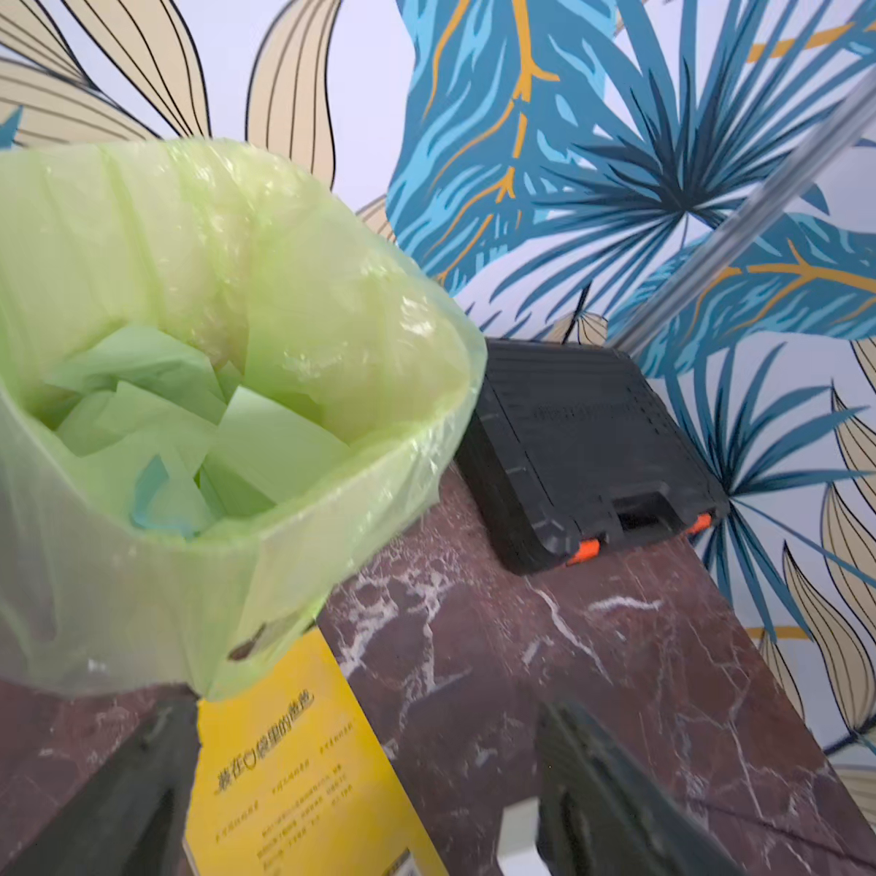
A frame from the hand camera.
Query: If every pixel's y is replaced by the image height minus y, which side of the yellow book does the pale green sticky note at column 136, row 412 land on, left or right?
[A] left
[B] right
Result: A
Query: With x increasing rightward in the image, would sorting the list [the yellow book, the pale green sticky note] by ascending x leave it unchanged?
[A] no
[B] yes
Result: A
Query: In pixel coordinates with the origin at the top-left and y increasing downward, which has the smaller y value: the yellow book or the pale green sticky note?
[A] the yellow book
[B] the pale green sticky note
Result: B
